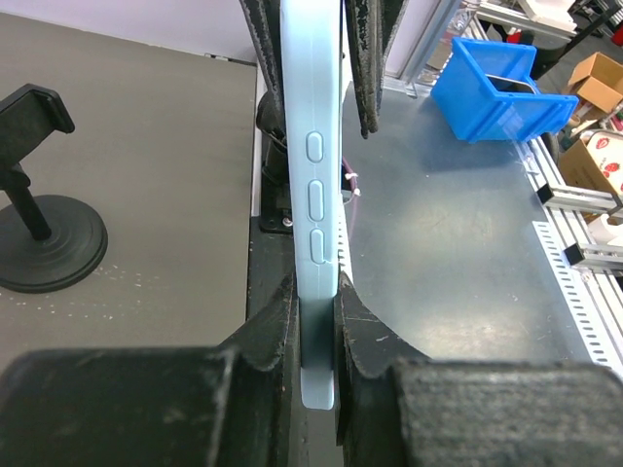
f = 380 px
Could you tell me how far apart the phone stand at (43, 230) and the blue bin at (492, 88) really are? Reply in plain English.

It comes to 653 mm.

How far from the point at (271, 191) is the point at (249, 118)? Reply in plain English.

Just about 152 mm.

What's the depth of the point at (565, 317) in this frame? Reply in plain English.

It's about 543 mm away.

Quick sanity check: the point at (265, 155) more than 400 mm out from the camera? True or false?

True

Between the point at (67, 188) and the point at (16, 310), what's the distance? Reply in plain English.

Estimated: 151 mm.

